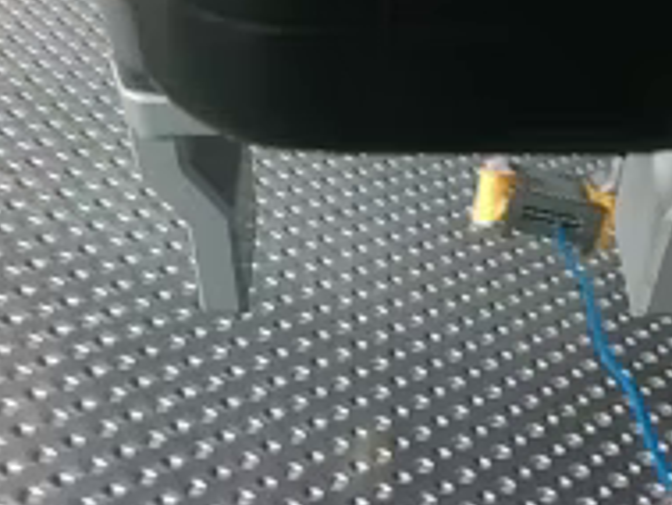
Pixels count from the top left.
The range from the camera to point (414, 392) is 52.3 centimeters.
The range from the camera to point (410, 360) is 54.1 centimeters.
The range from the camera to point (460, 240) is 64.0 centimeters.
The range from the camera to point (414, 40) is 8.5 centimeters.
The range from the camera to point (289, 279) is 56.4 centimeters.
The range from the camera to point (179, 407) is 47.0 centimeters.
